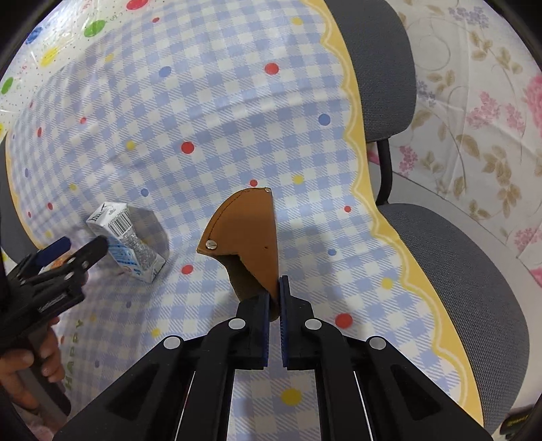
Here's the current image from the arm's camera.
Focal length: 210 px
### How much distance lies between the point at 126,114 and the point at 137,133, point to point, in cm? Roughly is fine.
3 centimetres.

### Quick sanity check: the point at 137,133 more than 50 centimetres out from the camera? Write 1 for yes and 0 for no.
0

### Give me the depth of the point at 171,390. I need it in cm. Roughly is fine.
5 centimetres.

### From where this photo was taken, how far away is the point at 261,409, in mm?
113 millimetres.

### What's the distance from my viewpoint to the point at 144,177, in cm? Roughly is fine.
22 centimetres.

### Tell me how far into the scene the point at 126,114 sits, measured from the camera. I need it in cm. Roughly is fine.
17 centimetres.

